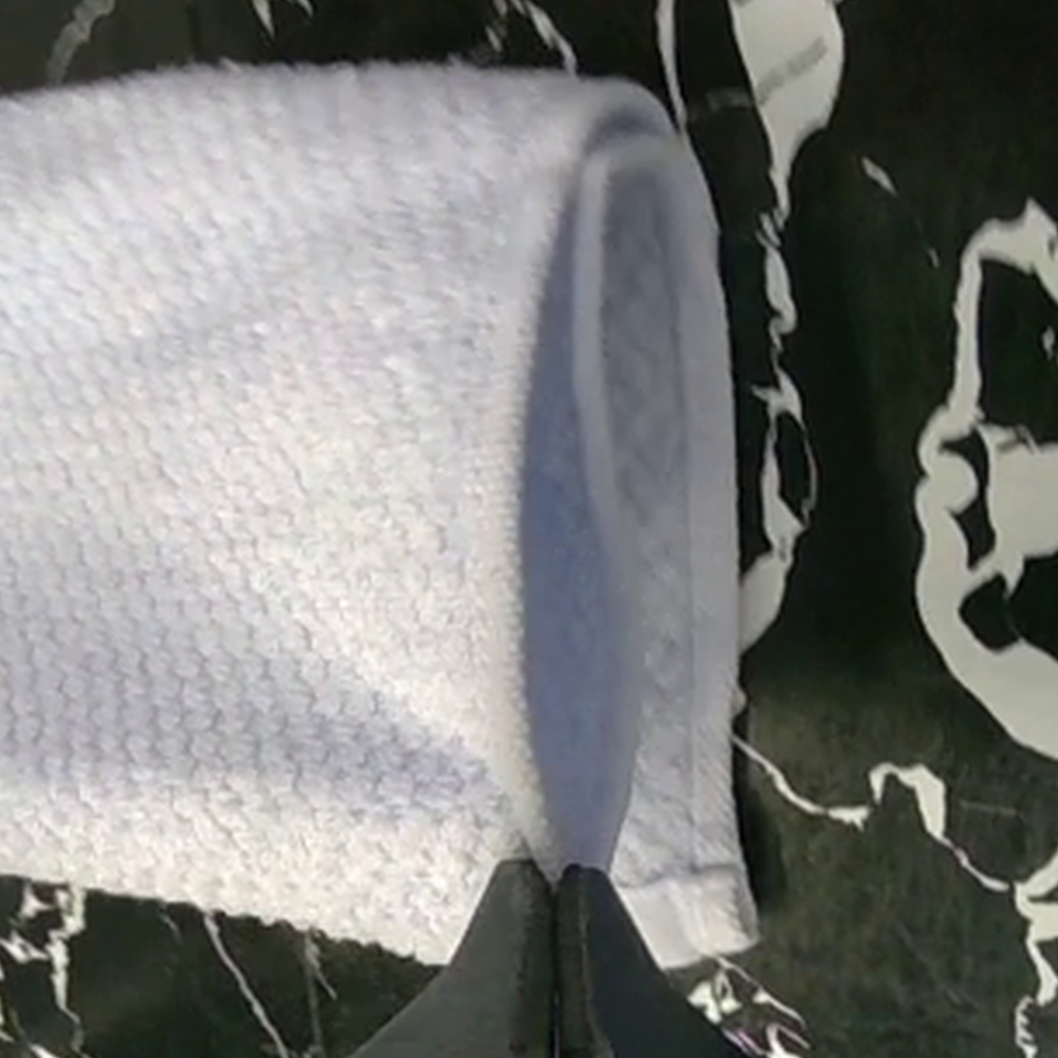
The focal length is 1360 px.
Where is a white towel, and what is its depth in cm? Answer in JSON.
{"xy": [185, 483], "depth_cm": 17.4}
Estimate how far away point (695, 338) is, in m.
0.17
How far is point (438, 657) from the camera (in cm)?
15.6
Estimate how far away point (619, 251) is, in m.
0.15
